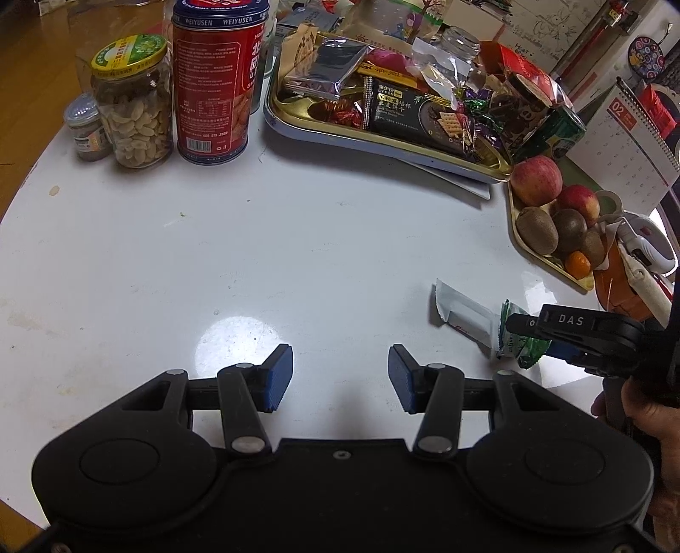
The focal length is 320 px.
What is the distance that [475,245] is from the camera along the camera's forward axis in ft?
1.10

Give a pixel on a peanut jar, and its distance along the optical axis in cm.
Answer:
(134,102), 18.2 cm

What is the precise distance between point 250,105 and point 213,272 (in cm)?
15.6

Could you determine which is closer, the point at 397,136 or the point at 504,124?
the point at 397,136

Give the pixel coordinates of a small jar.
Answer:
(85, 127)

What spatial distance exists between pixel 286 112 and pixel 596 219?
17.84 inches

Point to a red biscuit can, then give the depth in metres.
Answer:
(213, 81), 0.192 metres

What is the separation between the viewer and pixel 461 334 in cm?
27.9

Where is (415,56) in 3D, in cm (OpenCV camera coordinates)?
(8.9, -27.1, 31.4)

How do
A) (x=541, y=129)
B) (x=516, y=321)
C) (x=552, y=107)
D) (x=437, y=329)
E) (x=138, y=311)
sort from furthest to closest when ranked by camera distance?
(x=541, y=129), (x=552, y=107), (x=437, y=329), (x=516, y=321), (x=138, y=311)

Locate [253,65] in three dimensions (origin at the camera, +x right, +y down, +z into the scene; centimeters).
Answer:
(-7.2, -16.9, 20.6)

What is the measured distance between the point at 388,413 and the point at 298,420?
0.07m

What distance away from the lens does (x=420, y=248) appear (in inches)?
12.06

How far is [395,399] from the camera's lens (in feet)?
0.77

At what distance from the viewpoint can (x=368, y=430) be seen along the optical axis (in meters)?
0.22

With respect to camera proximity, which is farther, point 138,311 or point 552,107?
point 552,107

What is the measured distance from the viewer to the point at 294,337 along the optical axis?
234 millimetres

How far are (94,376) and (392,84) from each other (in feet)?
1.27

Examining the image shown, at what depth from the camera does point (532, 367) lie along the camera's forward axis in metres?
0.29

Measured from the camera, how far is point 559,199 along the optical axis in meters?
0.39
